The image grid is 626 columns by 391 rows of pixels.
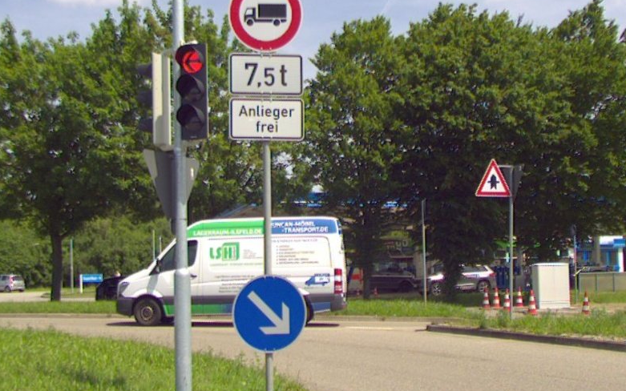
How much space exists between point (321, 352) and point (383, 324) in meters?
5.46

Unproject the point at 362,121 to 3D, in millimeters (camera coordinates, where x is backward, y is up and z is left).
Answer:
(-30152, 2635, -1834)

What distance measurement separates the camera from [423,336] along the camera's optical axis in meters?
15.4

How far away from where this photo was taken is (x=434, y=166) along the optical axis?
30843mm

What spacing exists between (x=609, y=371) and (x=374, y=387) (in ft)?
11.3

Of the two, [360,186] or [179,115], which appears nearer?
[179,115]

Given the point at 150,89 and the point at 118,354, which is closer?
the point at 150,89

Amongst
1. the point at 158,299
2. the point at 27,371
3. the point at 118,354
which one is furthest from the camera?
the point at 158,299

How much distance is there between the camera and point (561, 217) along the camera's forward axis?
32840mm

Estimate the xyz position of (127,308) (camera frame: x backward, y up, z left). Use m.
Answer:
(-19.28, -2.68, 4.57)

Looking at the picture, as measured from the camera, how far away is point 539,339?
47.6 feet

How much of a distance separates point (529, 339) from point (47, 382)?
9.68m

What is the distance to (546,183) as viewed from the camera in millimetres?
32982

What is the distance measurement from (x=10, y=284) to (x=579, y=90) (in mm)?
51236

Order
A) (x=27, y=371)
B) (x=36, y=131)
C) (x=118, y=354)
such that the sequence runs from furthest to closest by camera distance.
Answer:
1. (x=36, y=131)
2. (x=118, y=354)
3. (x=27, y=371)

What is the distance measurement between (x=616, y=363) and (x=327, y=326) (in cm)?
792

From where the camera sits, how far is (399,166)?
32.4m

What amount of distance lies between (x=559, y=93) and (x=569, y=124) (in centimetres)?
119

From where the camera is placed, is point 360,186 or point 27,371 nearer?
point 27,371

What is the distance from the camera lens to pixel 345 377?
10.2 m

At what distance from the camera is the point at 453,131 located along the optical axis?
34439 mm

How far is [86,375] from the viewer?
8.07 meters

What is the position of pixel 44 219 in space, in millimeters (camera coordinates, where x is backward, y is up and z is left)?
(-34472, -986, 11836)
